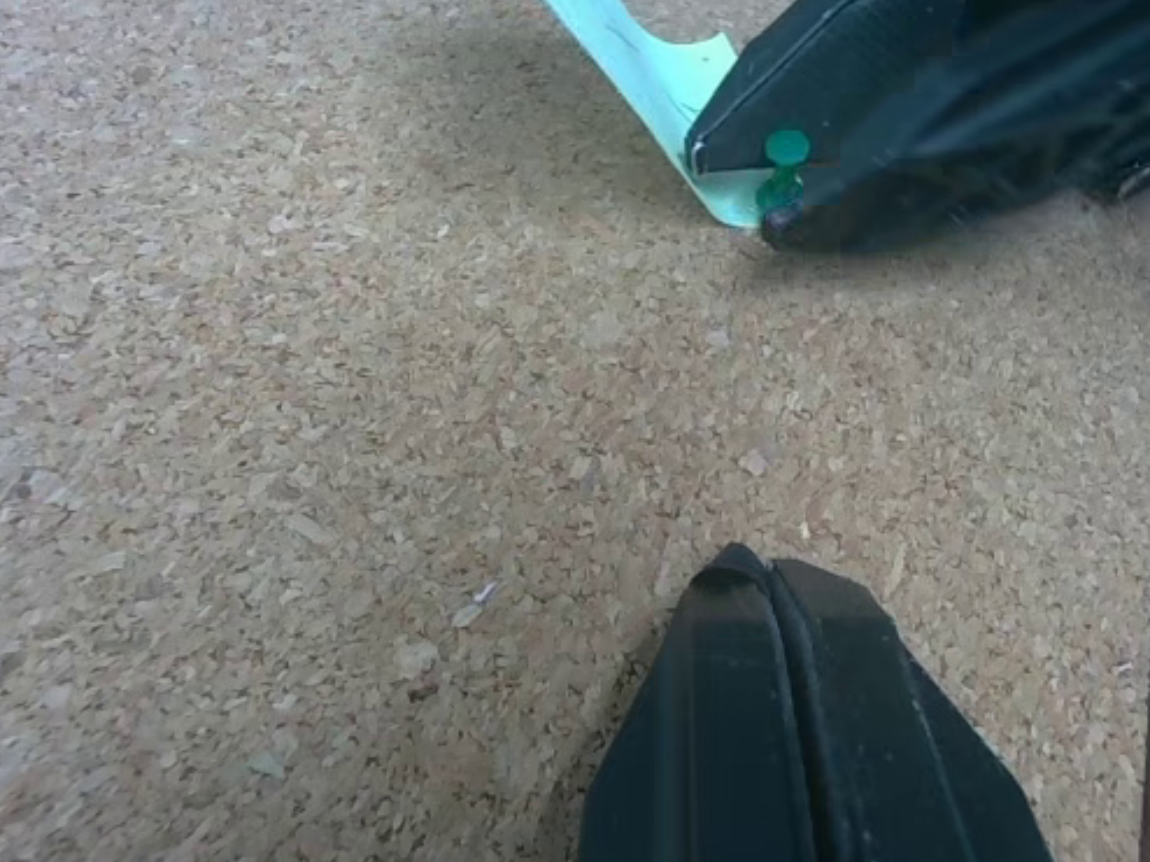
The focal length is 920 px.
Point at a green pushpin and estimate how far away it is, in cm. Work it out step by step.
Location: (788, 147)
Edges: (778, 206), (790, 130)
Span in the image = sqrt((790 - 778)**2 + (206 - 130)**2) = 77 px
Real span ~ 1.1 cm
Depth = focal length * real span / span in the image = 920 * 1.1 / 77 = 13.1 cm
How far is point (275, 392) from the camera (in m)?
0.107
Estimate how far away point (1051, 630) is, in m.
0.111
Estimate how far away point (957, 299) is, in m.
0.143
